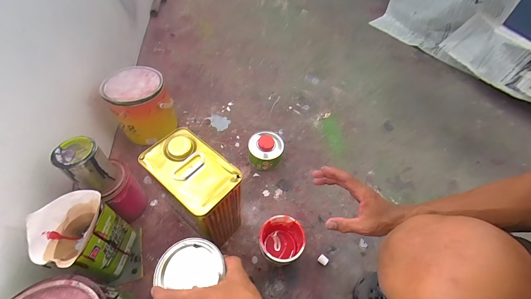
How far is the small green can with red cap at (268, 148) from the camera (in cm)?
72.1
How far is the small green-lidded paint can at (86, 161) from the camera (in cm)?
49.4
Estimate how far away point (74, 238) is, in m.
0.44
